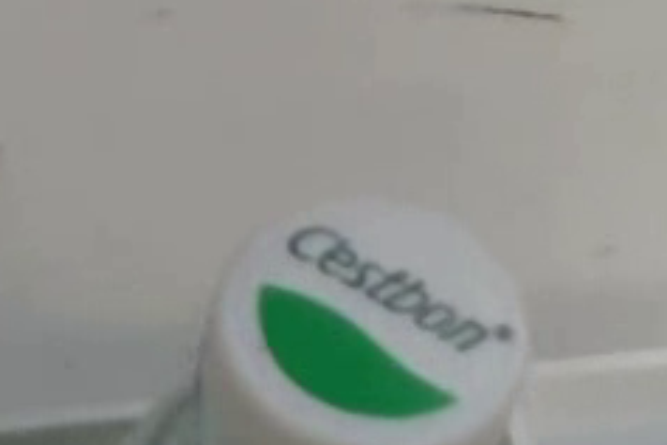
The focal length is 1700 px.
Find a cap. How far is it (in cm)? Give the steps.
Position in the image: (364, 345)
Endpoints: (208, 322), (507, 413)
Span in pixels = √((507 − 208)² + (413 − 322)²) = 313 px
Real span ≈ 3.0 cm
Depth = focal length × real span ÷ span in pixels = 1700 × 3.0 ÷ 313 = 16.3 cm
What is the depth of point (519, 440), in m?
0.289
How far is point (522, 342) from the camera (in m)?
0.167
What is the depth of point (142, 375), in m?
0.387
